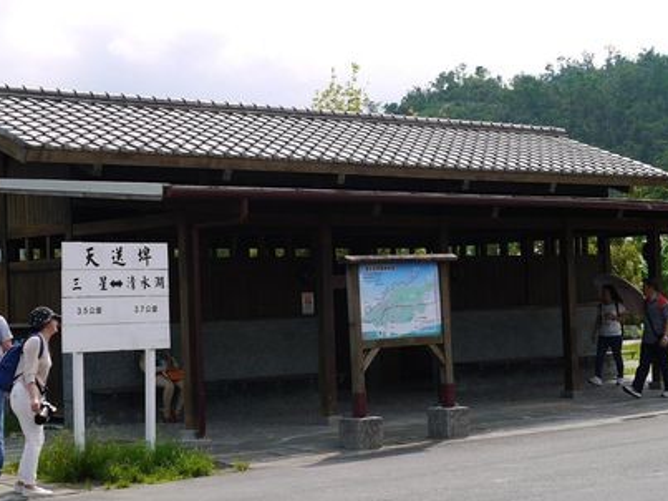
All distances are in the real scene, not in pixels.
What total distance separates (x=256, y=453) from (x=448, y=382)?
2504mm

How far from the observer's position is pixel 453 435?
1414 centimetres

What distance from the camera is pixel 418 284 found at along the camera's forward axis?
560 inches

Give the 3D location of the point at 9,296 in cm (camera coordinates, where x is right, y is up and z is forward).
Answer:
(-467, -65, 1758)

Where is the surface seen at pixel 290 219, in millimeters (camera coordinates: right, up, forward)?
(-532, 379, 15249)

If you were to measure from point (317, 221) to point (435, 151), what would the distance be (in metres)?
4.96

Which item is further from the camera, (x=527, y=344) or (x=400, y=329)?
(x=527, y=344)

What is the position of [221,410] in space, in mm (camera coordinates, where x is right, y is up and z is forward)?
(-1589, -2256, 17370)

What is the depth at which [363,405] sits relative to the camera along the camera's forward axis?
44.6 ft

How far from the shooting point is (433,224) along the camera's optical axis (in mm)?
16676

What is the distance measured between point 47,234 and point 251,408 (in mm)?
3802

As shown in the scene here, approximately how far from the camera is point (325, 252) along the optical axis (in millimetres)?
15227

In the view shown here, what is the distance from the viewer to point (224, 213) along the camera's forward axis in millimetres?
13775

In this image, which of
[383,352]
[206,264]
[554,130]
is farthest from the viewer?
[554,130]

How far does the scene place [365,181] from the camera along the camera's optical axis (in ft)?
62.4

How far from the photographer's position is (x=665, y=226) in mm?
20529

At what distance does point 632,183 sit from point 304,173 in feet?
22.5

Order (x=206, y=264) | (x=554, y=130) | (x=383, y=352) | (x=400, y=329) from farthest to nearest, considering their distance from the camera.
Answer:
1. (x=554, y=130)
2. (x=383, y=352)
3. (x=206, y=264)
4. (x=400, y=329)

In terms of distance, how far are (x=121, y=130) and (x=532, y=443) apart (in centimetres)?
678

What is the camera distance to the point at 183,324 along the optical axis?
13802 millimetres

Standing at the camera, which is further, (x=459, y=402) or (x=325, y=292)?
(x=459, y=402)

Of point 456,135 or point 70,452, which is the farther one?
point 456,135

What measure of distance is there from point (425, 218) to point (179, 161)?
3.43 meters
